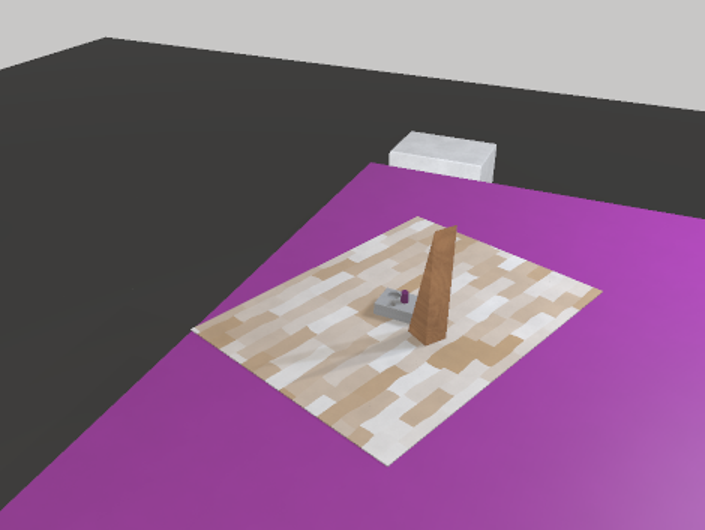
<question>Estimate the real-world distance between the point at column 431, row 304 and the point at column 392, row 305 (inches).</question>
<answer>around 4.4in</answer>
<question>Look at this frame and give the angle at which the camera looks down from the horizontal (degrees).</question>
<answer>around 30°</answer>
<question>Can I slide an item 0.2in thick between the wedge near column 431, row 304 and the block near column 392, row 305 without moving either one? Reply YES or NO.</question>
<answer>YES</answer>
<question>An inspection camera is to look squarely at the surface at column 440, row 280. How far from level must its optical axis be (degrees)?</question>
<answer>around 0°</answer>
